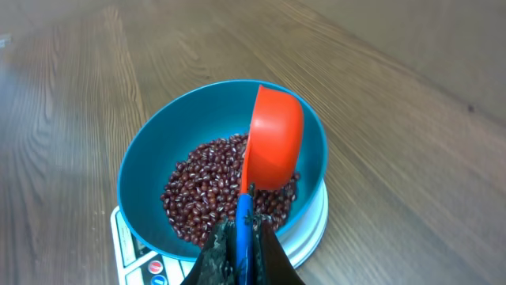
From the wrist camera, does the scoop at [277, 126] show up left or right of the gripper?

Confirmed: right.

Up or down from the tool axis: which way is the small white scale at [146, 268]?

The gripper should go down.

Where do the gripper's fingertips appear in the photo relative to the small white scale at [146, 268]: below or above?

The gripper's fingertips appear above the small white scale at [146, 268] in the photo.

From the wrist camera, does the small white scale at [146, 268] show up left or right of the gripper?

Confirmed: left.

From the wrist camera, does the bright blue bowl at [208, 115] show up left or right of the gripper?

Confirmed: left.

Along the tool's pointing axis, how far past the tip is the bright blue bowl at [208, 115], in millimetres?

Approximately 188 millimetres.

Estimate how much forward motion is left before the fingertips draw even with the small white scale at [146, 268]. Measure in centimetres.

Close to 9.6 centimetres.

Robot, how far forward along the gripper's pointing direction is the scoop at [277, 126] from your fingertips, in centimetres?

Roughly 6.3 centimetres ahead of the tips.

